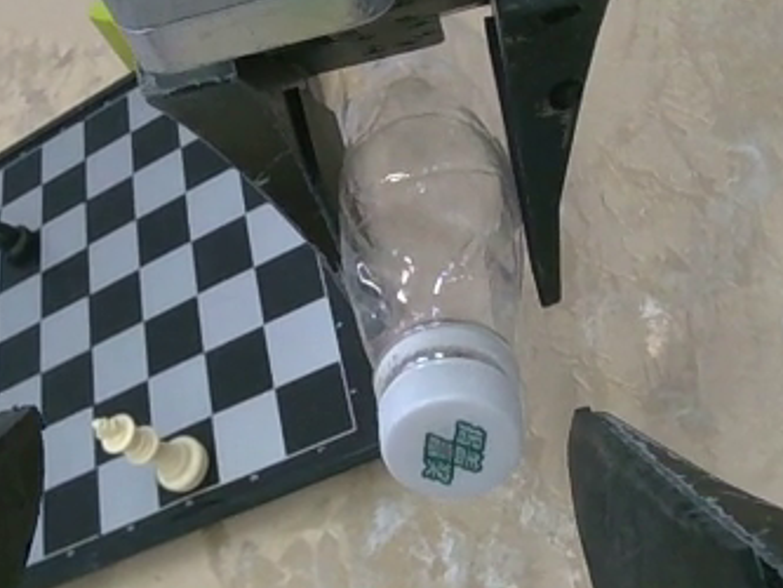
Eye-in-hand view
which one's actually smaller, the white cap at (450, 408) or the labelled bottle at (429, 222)?
=> The white cap.
Using the labelled bottle as the origin, is the white cap at (450, 408) up or down along the image's vertical axis?
=> Down.
Moving the chessboard at (168, 302) toward the white cap at (450, 408): up or down, as seen in the picture?
=> Down.
